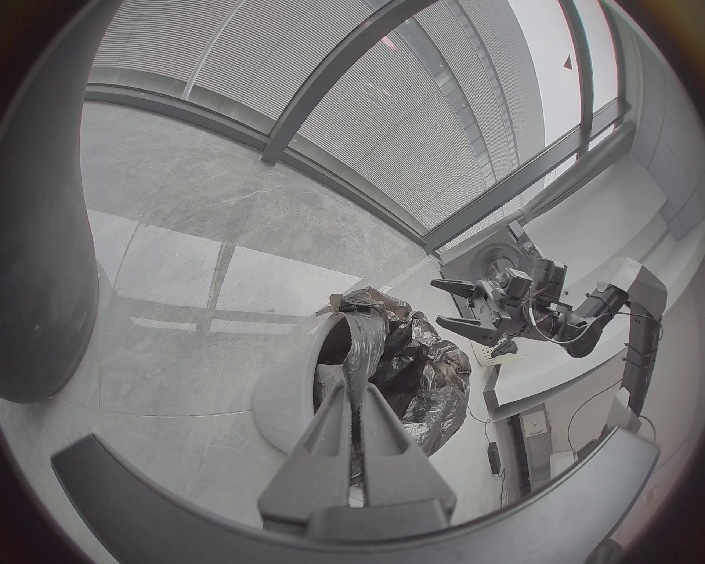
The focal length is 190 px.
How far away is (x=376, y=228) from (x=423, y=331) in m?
0.930

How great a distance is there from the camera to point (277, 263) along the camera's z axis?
473 millimetres

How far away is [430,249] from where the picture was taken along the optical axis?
5.312 feet

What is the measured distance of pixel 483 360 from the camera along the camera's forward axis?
124.8cm

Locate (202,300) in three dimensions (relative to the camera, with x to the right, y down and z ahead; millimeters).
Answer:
(-286, 31, 302)

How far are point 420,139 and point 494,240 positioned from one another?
1.024m

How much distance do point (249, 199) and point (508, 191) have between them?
1.753m

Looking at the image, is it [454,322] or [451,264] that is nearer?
[454,322]

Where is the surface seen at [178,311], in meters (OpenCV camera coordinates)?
(-0.309, 0.049, 0.260)

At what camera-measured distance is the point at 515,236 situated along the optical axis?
1.188 metres

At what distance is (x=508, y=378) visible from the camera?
1096 mm

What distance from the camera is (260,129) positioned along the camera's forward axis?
62.9 cm

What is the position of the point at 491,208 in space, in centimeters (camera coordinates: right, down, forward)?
(111.9, -60.9, 126.5)

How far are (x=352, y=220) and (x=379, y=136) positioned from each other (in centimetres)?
45.1

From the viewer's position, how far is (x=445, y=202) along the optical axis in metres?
1.328

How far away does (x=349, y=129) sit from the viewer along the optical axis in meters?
0.724

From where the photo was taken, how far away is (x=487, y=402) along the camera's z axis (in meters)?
1.031

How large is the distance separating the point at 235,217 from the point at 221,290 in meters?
0.221

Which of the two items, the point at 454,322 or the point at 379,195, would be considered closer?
the point at 454,322

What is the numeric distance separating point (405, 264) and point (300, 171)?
0.775 meters

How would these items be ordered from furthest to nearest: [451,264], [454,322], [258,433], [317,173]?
[451,264] → [317,173] → [258,433] → [454,322]

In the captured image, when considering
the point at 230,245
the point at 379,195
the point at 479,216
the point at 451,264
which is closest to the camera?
the point at 230,245
